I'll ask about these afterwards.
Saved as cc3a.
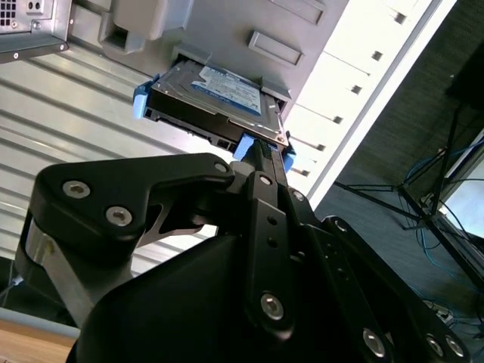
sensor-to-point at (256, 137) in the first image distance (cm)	20.4
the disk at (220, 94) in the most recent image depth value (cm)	23.5
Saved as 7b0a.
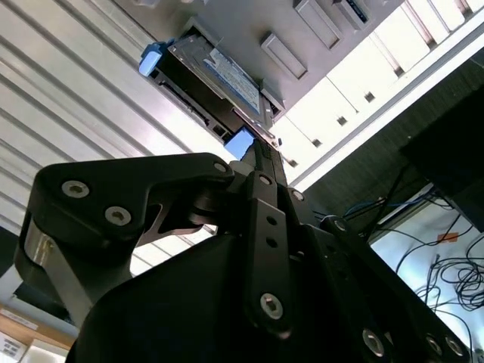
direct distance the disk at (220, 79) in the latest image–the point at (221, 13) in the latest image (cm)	12.3
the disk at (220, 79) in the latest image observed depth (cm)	21.7
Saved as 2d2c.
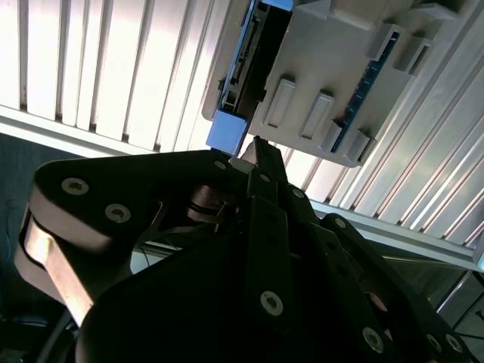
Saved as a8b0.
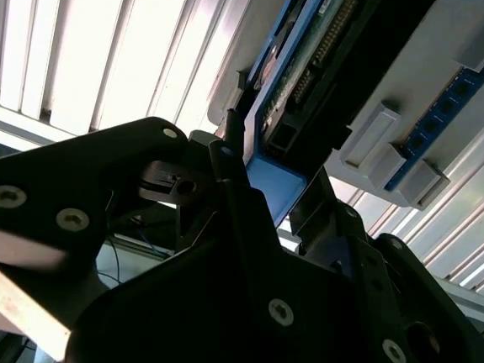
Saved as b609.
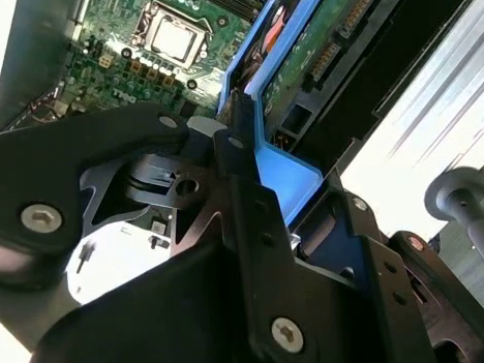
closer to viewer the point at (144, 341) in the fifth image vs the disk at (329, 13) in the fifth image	point at (144, 341) in the fifth image
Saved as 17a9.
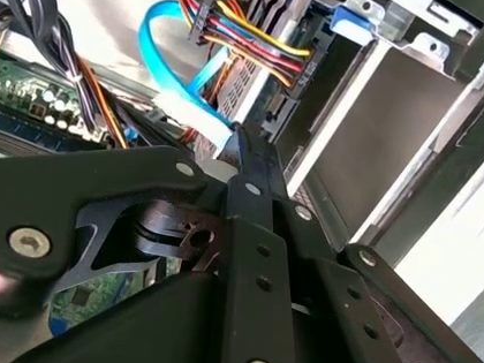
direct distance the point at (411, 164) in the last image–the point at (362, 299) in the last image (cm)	13.6
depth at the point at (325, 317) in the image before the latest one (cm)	8.0
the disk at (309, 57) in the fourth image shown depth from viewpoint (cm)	10.4
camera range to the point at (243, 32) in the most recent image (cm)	18.7
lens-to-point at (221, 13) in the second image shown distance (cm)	29.8
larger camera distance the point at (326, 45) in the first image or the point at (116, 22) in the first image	point at (326, 45) in the first image
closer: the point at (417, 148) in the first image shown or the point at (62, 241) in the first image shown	point at (62, 241) in the first image shown
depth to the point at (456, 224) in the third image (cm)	43.5
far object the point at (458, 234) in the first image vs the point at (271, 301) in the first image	point at (458, 234) in the first image
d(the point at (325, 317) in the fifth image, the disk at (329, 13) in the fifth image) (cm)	9.1
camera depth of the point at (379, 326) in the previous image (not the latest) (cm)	7.8
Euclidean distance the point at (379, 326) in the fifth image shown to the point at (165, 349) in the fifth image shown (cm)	4.1
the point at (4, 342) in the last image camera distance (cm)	6.4
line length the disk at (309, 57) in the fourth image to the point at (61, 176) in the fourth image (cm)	7.9
